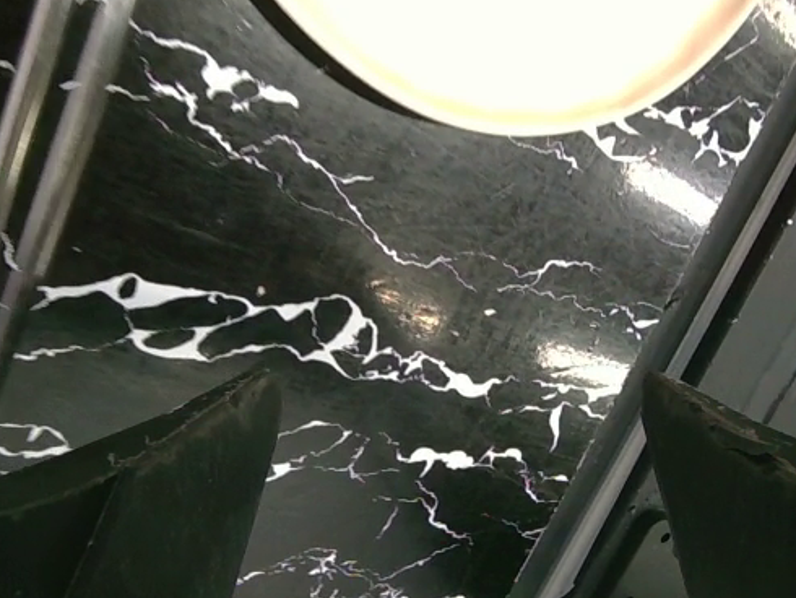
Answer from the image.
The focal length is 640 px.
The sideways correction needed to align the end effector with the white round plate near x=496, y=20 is 10 millimetres to the right.
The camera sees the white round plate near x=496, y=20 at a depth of 192 millimetres.
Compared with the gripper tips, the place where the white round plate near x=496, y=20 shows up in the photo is higher.
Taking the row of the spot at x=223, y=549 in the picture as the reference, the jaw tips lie above it.
